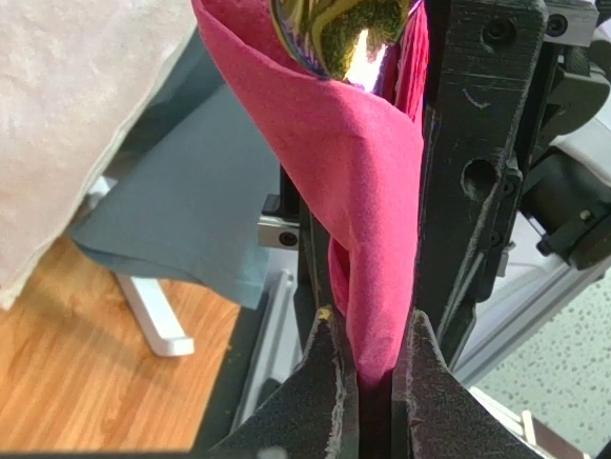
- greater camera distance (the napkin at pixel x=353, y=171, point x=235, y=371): point x=235, y=371
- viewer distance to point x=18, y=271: 22.0 in
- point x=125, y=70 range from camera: 19.6 in
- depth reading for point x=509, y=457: 2.9 in
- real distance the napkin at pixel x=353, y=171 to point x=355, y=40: 0.9 in
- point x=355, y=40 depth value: 4.3 in
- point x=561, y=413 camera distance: 103.6 in
